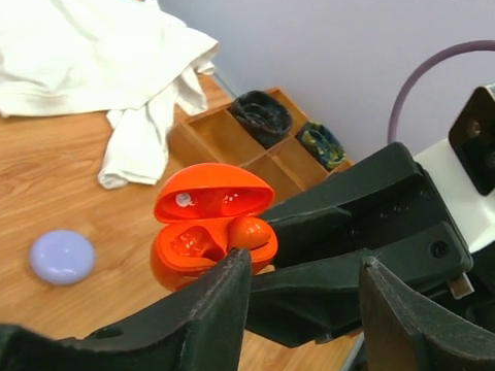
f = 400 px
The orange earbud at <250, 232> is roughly 1.7 cm across.
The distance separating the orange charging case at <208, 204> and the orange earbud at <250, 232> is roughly 1.9 cm.
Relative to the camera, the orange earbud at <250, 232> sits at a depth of 15.3 cm.
